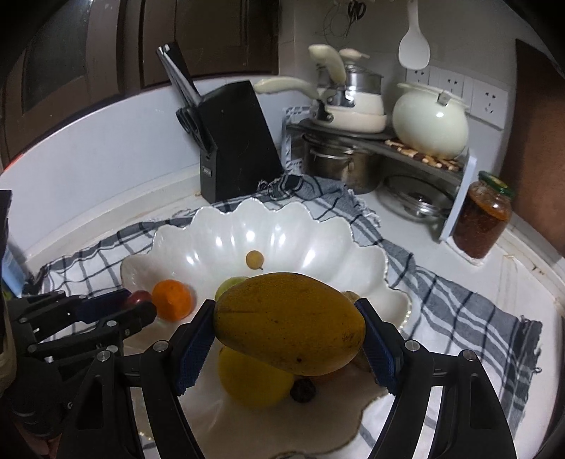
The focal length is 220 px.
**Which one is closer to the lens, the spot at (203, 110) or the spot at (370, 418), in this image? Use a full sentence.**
The spot at (203, 110) and the spot at (370, 418) differ in depth, and the closer of them is the spot at (370, 418).

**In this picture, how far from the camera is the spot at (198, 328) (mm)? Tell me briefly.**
The spot at (198, 328) sits 86 millimetres from the camera.

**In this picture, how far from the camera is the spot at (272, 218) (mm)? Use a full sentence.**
From the lens, the spot at (272, 218) is about 279 millimetres away.

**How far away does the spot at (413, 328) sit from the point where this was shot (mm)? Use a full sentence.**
By my estimate, the spot at (413, 328) is 204 millimetres from the camera.

